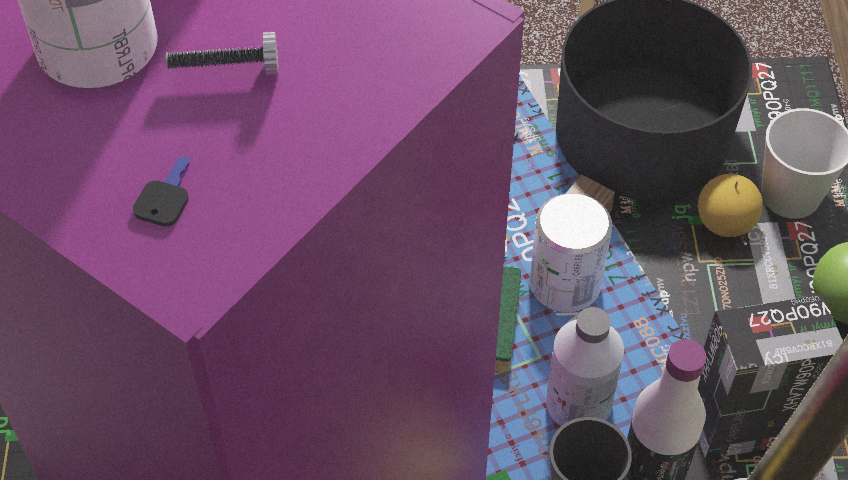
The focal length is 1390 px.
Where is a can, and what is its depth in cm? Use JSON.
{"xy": [569, 252], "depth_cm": 132.3}
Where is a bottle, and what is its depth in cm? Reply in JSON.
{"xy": [584, 368], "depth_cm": 124.6}
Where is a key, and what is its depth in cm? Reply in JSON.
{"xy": [163, 197], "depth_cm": 72.6}
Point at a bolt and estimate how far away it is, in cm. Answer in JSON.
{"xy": [229, 56], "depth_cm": 77.0}
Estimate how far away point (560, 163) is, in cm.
152.5
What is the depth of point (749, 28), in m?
2.94
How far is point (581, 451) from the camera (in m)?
1.26
